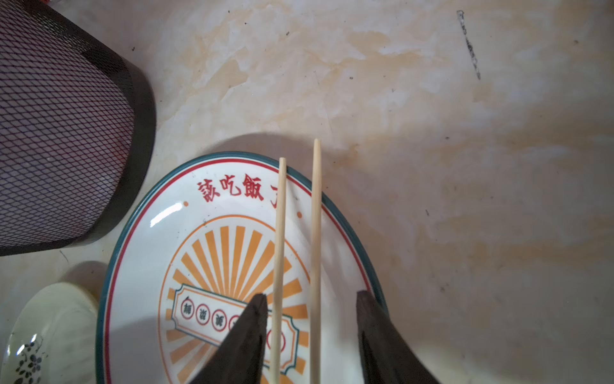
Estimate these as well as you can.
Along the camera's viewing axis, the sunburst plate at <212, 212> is 15 cm out.
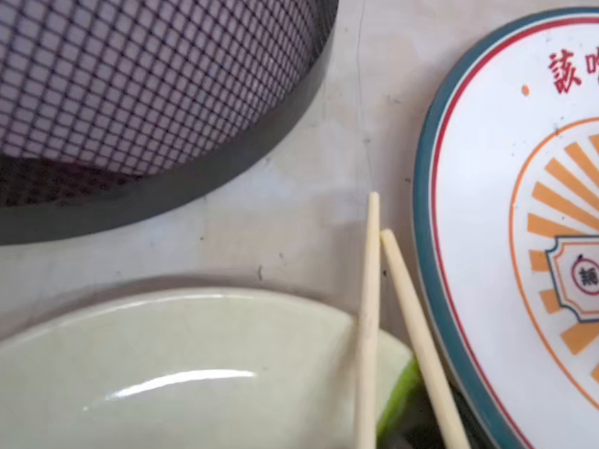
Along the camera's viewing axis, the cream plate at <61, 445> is 11 cm out.
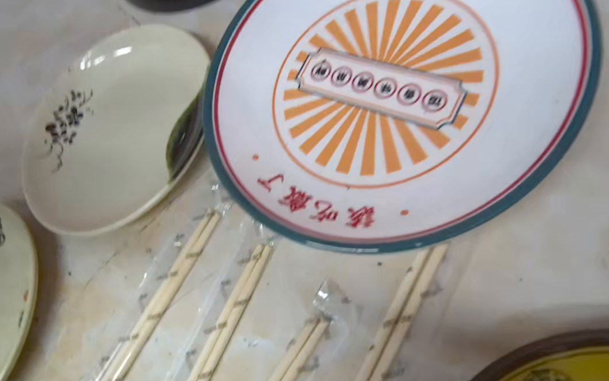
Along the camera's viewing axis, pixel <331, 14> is 27 cm out.
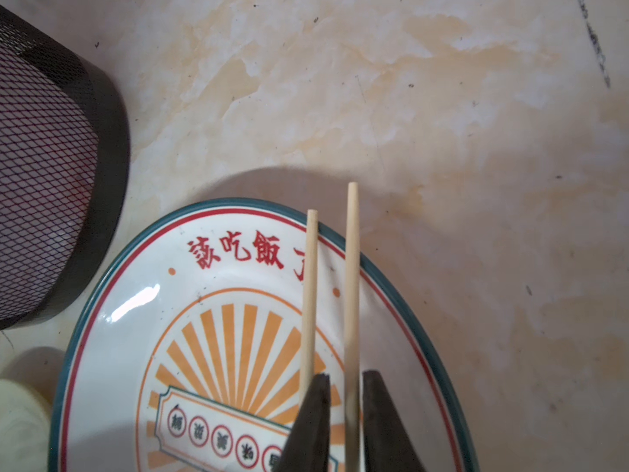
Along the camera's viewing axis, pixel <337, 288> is 12 cm out.
